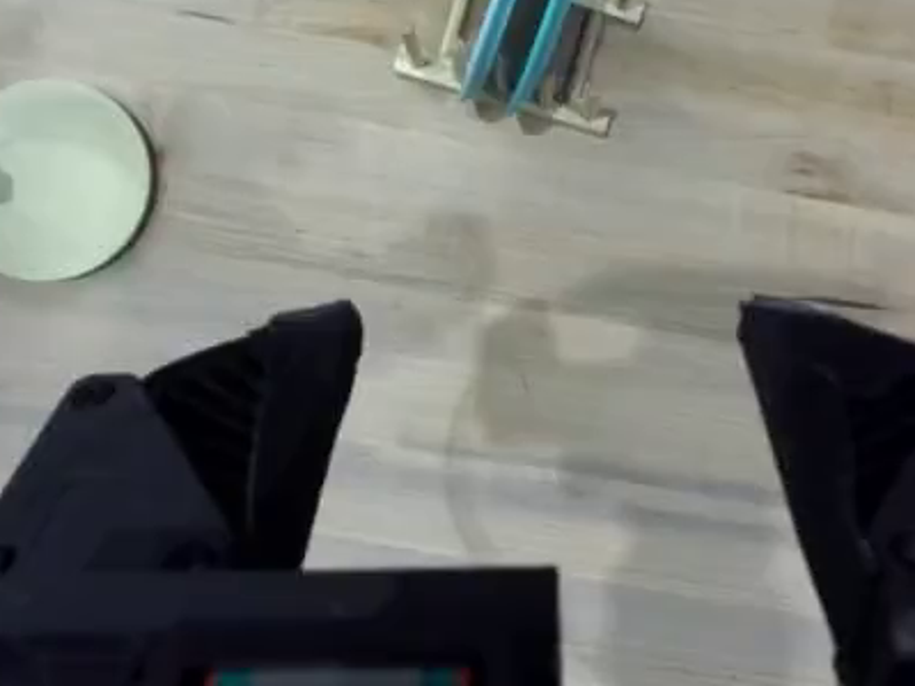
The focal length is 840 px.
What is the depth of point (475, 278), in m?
0.484
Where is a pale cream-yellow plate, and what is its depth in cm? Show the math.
Pixel: (53, 154)
Endpoints: (52, 81), (52, 278)
Span in the image = 278 − 81 = 197 px
True span ≈ 11.4 cm
Depth = focal length × true span / span in the image = 840 × 11.4 / 197 = 48.6 cm
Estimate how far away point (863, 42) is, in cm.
49.9
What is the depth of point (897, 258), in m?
0.492
